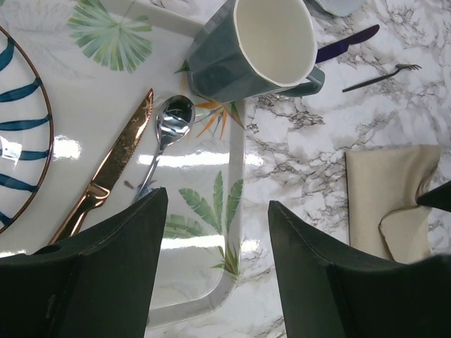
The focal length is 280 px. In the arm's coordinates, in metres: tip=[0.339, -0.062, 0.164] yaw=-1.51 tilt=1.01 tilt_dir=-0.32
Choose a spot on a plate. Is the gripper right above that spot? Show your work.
Plate: pixel (25, 113)
Spot straight below the gripper: (147, 195)
Offset right in the picture ~ -0.097 m
Offset up in the picture ~ 0.066 m
Picture right, in the arm's axes = (cos(yaw), sin(yaw)) = (cos(-1.51), sin(-1.51)) = (0.061, -0.998)
Picture up, in the arm's axes = (-sin(yaw), cos(yaw)) = (0.998, 0.061)
Move = offset right * picture right + offset up * picture up = -0.097 * (0.061, -0.998) + 0.066 * (0.998, 0.061) = (0.060, 0.101) m
New position = tip + move = (0.339, -0.062) + (0.060, 0.101) = (0.399, 0.039) m
Distance to move = sqrt(0.060**2 + 0.101**2) = 0.117 m
Lined up (within 0.02 m)? 0.117 >= 0.02, so no
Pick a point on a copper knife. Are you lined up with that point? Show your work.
Copper knife: pixel (99, 188)
Spot straight below the gripper: (147, 195)
Offset right in the picture ~ -0.044 m
Offset up in the picture ~ 0.008 m
Picture right, in the arm's axes = (cos(yaw), sin(yaw)) = (cos(-1.51), sin(-1.51)) = (0.061, -0.998)
Picture up, in the arm's axes = (-sin(yaw), cos(yaw)) = (0.998, 0.061)
Move = offset right * picture right + offset up * picture up = -0.044 * (0.061, -0.998) + 0.008 * (0.998, 0.061) = (0.005, 0.044) m
New position = tip + move = (0.339, -0.062) + (0.005, 0.044) = (0.344, -0.018) m
Distance to move = sqrt(0.005**2 + 0.044**2) = 0.044 m
Lined up (within 0.02 m)? 0.044 >= 0.02, so no
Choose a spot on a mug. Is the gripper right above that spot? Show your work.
Mug: pixel (256, 49)
Spot straight below the gripper: (147, 195)
Offset right in the picture ~ 0.067 m
Offset up in the picture ~ 0.124 m
Picture right, in the arm's axes = (cos(yaw), sin(yaw)) = (cos(-1.51), sin(-1.51)) = (0.061, -0.998)
Picture up, in the arm's axes = (-sin(yaw), cos(yaw)) = (0.998, 0.061)
Move = offset right * picture right + offset up * picture up = 0.067 * (0.061, -0.998) + 0.124 * (0.998, 0.061) = (0.128, -0.059) m
New position = tip + move = (0.339, -0.062) + (0.128, -0.059) = (0.467, -0.121) m
Distance to move = sqrt(0.128**2 + (-0.059)**2) = 0.141 m
Lined up (within 0.02 m)? 0.141 >= 0.02, so no
